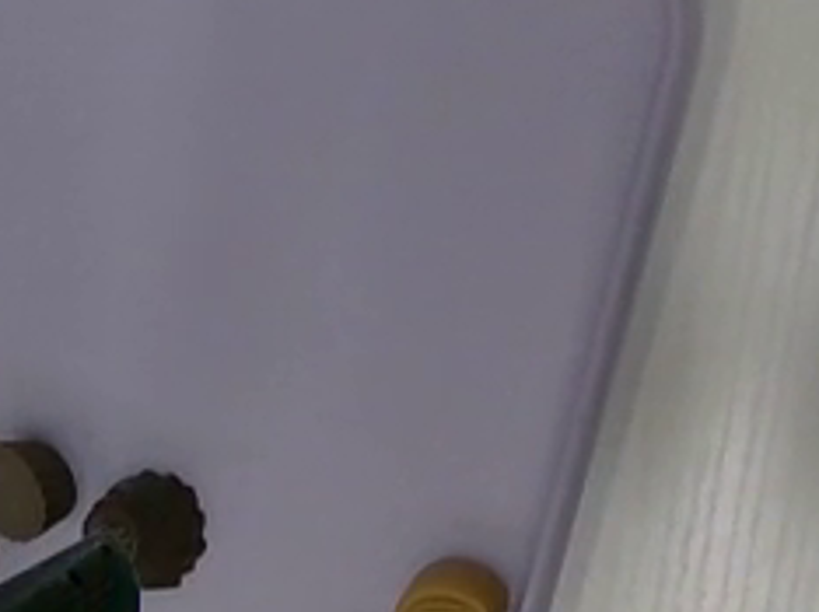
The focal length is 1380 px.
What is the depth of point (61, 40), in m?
0.33
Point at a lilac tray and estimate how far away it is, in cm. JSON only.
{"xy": [232, 127], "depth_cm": 31.8}
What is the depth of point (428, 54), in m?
0.30
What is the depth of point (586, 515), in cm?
30.9
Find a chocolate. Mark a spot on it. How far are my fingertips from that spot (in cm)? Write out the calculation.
Where the fingertips would meet: pixel (543, 573), depth: about 14.9 cm
Chocolate: pixel (148, 515), depth: about 32.0 cm
Forward = object depth - fingertip depth = 32.0 - 14.9 = 17.1 cm
Right of the fingertips: about -9.5 cm
Down from the fingertips: about 0.7 cm
Distance = sqrt(forward^2 + right^2 + down^2) = sqrt(17.1^2 + (-9.5)^2 + 0.7^2) = 19.6 cm
